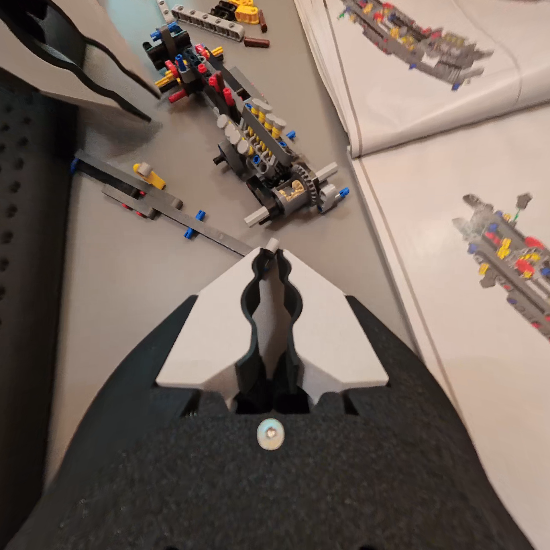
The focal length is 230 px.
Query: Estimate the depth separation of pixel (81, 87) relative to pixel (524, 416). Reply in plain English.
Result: Roughly 4.2 cm farther from the camera.
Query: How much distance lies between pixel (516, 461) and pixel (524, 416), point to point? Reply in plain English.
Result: 2.2 cm
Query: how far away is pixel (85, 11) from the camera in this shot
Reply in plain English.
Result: Roughly 14.2 cm from the viewpoint.
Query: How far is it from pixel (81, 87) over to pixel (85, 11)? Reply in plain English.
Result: approx 4.1 cm
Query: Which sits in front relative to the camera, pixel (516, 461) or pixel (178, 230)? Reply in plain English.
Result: The closer one is pixel (516, 461).
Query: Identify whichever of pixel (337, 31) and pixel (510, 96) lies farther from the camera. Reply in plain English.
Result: The farther one is pixel (337, 31).
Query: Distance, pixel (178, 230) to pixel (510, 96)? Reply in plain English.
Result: About 23.7 cm.
